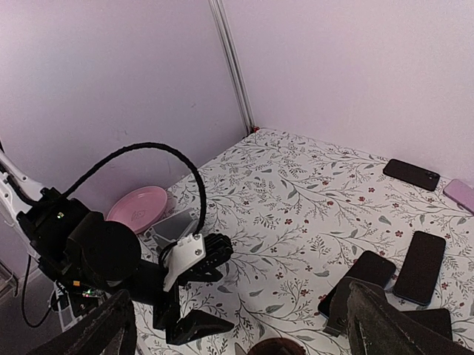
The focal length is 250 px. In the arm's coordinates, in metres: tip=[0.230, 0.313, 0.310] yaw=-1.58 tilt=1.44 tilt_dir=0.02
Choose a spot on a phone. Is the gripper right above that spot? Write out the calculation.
Phone: pixel (415, 284)
Spot straight below the gripper: below the picture
Offset right in the picture ~ 0.219 m
Offset up in the picture ~ 0.114 m
Picture right, in the arm's axes = (cos(yaw), sin(yaw)) = (cos(-1.58), sin(-1.58)) = (-0.009, -1.000)
Picture up, in the arm's axes = (-sin(yaw), cos(yaw)) = (1.000, -0.009)
Move = offset right * picture right + offset up * picture up = 0.219 * (-0.009, -1.000) + 0.114 * (1.000, -0.009) = (0.112, -0.220) m
New position = tip + move = (0.230, 0.313) + (0.112, -0.220) = (0.342, 0.093) m
Length of the move = sqrt(0.112**2 + (-0.220)**2) = 0.247 m
Lined up (within 0.02 m)? 0.247 >= 0.02, so no
